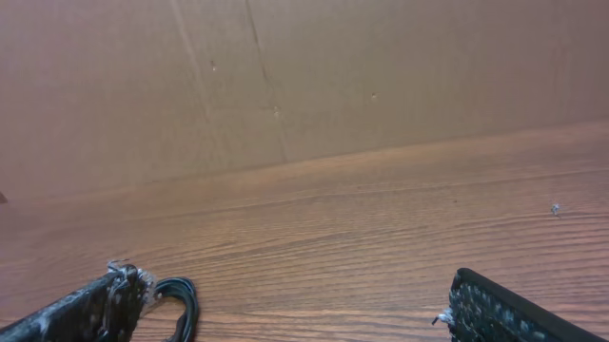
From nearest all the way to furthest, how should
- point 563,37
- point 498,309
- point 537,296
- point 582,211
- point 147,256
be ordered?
point 498,309, point 537,296, point 582,211, point 147,256, point 563,37

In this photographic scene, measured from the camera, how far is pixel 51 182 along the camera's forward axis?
794 millimetres

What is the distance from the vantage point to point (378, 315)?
287 mm

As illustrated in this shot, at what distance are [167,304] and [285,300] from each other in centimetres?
14.6

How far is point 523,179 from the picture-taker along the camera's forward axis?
42.3 centimetres

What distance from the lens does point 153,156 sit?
709 millimetres

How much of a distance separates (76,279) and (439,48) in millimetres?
679

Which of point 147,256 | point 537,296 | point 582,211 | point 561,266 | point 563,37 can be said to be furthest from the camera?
point 563,37

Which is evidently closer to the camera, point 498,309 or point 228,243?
point 498,309

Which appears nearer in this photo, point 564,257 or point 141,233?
point 564,257

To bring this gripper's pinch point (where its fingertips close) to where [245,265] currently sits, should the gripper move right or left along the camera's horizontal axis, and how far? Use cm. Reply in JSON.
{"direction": "left", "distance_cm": 7.1}

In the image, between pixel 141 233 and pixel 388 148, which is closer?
pixel 141 233

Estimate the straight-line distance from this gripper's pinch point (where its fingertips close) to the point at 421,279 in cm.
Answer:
26.1

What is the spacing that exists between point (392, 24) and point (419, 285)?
423 mm

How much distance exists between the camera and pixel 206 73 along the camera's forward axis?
23.83 inches

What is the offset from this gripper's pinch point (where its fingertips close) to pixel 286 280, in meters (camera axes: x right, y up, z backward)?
(-0.017, -0.093, -0.258)

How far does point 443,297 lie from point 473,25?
0.444m

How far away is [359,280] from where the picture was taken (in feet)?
1.079

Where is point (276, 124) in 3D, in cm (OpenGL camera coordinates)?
(-5.2, 9.1, -63.0)

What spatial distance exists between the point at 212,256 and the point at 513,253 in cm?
36.1

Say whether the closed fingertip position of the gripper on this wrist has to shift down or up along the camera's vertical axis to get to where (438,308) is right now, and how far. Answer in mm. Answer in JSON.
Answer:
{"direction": "down", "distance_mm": 92}

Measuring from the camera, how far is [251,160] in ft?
2.214

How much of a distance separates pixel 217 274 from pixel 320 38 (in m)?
0.422

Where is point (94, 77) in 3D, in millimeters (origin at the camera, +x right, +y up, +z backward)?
(-436, 194, -644)

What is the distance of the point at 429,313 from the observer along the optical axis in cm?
27.6

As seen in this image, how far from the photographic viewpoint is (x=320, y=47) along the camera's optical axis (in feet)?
1.817

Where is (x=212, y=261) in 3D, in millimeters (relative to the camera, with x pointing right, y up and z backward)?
(-120, -125, -416)
